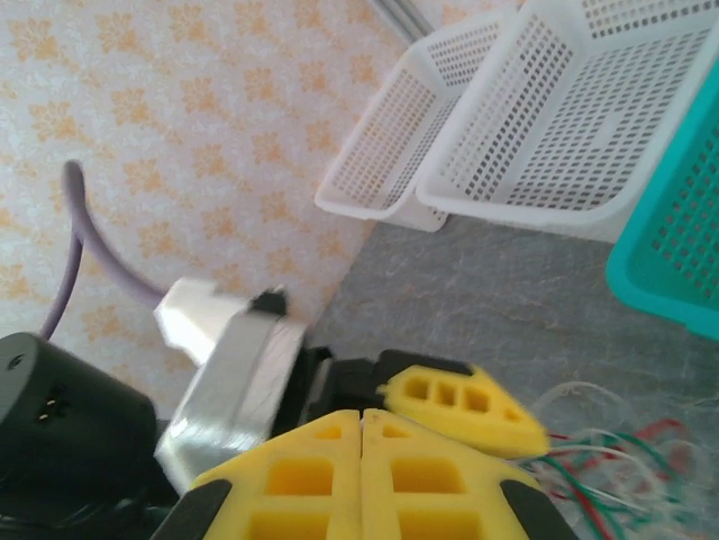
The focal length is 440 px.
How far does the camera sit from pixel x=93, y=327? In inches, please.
24.7

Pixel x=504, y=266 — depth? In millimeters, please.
510

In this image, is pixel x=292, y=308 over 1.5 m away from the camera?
No

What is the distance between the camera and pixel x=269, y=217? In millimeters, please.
726

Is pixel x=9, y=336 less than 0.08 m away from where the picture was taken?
No

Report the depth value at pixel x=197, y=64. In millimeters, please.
630

